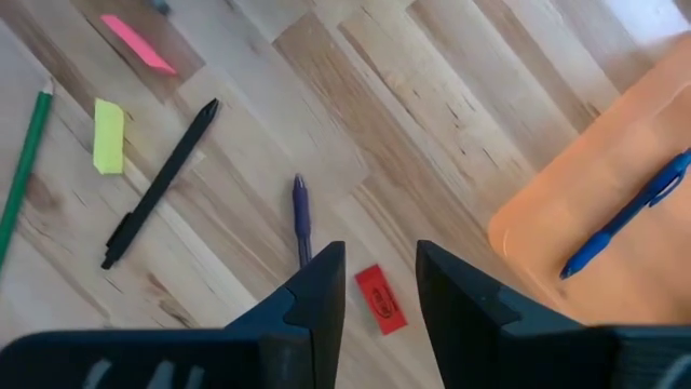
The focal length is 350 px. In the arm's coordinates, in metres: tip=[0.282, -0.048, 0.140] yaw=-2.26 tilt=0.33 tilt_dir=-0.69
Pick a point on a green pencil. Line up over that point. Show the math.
Green pencil: at (24, 178)
Where the gripper would land: (367, 214)
Error right in the image ≈ -0.242 m
Error up in the image ≈ 0.027 m
Image right, in the arm's axes = (cos(yaw), sin(yaw)) = (cos(-2.26), sin(-2.26)) = (-0.636, -0.772)
Image up, in the arm's axes = (-sin(yaw), cos(yaw)) = (0.772, -0.636)
Move = error right × image right + error up × image up = -0.242 × (-0.636, -0.772) + 0.027 × (0.772, -0.636) = (0.175, 0.170) m
Target = tip + move = (0.282, -0.048) + (0.175, 0.170) = (0.457, 0.122) m
Distance to move = √(0.175² + 0.170²) = 0.244 m
Lined up before the move (within 0.02 m)? 0.244 ≥ 0.02, so no
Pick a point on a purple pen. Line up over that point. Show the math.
Purple pen: at (303, 220)
Where the gripper would land: (367, 214)
Error right in the image ≈ -0.045 m
Error up in the image ≈ -0.003 m
Image right, in the arm's axes = (cos(yaw), sin(yaw)) = (cos(-2.26), sin(-2.26)) = (-0.636, -0.772)
Image up, in the arm's axes = (-sin(yaw), cos(yaw)) = (0.772, -0.636)
Move = error right × image right + error up × image up = -0.045 × (-0.636, -0.772) + (-0.003) × (0.772, -0.636) = (0.026, 0.037) m
Target = tip + move = (0.282, -0.048) + (0.026, 0.037) = (0.308, -0.011) m
Distance to move = √(0.026² + 0.037²) = 0.045 m
Lined up before the move (within 0.02 m)? 0.045 ≥ 0.02, so no
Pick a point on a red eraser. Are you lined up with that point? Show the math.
Red eraser: at (380, 299)
Where the gripper would land: (367, 214)
Error right in the image ≈ 0.010 m
Error up in the image ≈ -0.063 m
Image right, in the arm's axes = (cos(yaw), sin(yaw)) = (cos(-2.26), sin(-2.26)) = (-0.636, -0.772)
Image up, in the arm's axes = (-sin(yaw), cos(yaw)) = (0.772, -0.636)
Move = error right × image right + error up × image up = 0.010 × (-0.636, -0.772) + (-0.063) × (0.772, -0.636) = (-0.055, 0.032) m
Target = tip + move = (0.282, -0.048) + (-0.055, 0.032) = (0.227, -0.016) m
Distance to move = √((-0.055)² + 0.032²) = 0.064 m
Lined up (within 0.02 m)? 0.064 ≥ 0.02, so no
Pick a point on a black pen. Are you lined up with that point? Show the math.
Black pen: at (163, 184)
Where the gripper would land: (367, 214)
Error right in the image ≈ -0.146 m
Error up in the image ≈ 0.023 m
Image right, in the arm's axes = (cos(yaw), sin(yaw)) = (cos(-2.26), sin(-2.26)) = (-0.636, -0.772)
Image up, in the arm's axes = (-sin(yaw), cos(yaw)) = (0.772, -0.636)
Move = error right × image right + error up × image up = -0.146 × (-0.636, -0.772) + 0.023 × (0.772, -0.636) = (0.111, 0.098) m
Target = tip + move = (0.282, -0.048) + (0.111, 0.098) = (0.393, 0.050) m
Distance to move = √(0.111² + 0.098²) = 0.148 m
Lined up (within 0.02 m)? 0.148 ≥ 0.02, so no
